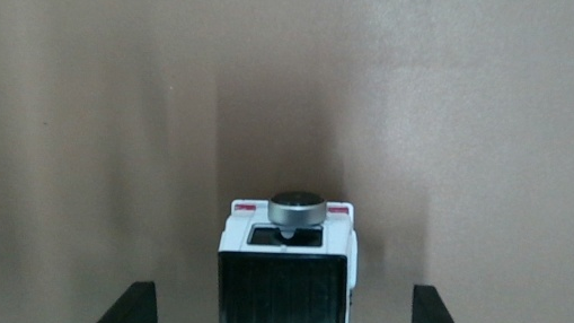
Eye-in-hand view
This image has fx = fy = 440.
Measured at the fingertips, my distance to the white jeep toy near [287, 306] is 2.0 centimetres.
